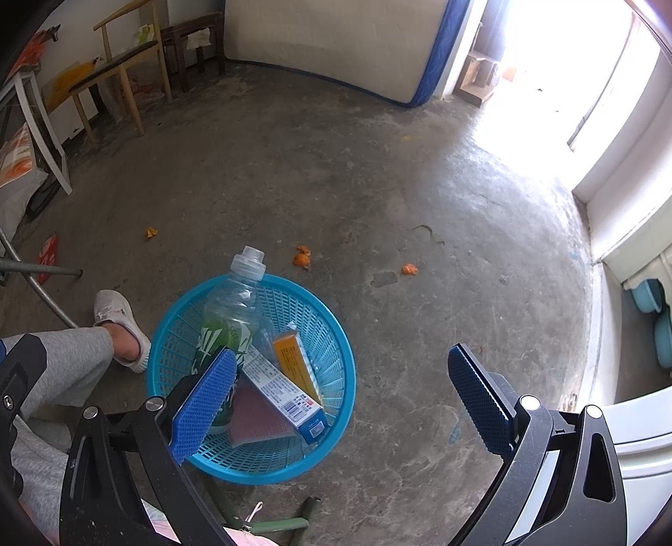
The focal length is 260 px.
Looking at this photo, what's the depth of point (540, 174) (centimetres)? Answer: Depth: 93.4 centimetres.
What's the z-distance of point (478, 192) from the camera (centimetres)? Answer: That's 77.3 centimetres.
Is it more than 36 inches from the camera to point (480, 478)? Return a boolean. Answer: false
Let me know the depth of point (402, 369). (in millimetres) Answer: Its depth is about 488 millimetres.
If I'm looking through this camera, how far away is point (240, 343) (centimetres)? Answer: Somewhere near 27.3 centimetres.
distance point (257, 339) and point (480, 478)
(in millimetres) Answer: The distance is about 547 millimetres.
